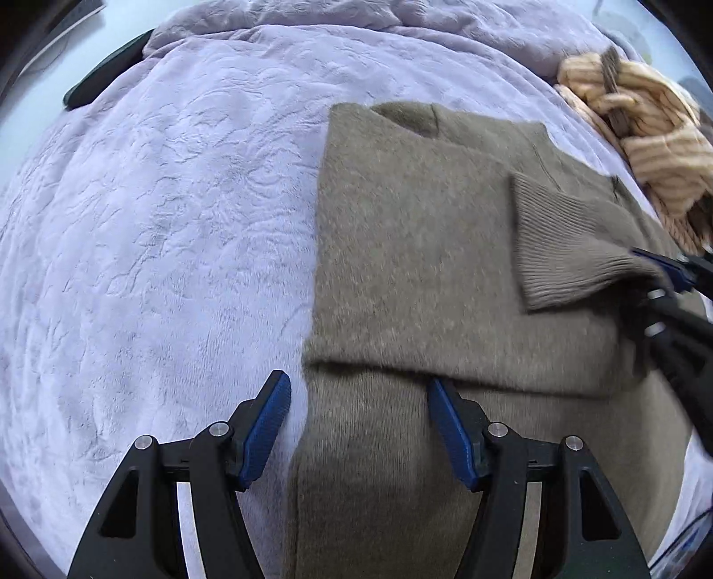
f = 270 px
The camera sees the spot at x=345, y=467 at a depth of 10.1 centimeters.
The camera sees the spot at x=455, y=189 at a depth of 13.9 centimeters.
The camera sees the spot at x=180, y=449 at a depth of 6.5 centimeters.
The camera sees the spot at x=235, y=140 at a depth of 15.8 centimeters.
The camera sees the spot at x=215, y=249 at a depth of 13.4 centimeters.
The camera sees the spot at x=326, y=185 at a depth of 13.7 centimeters.
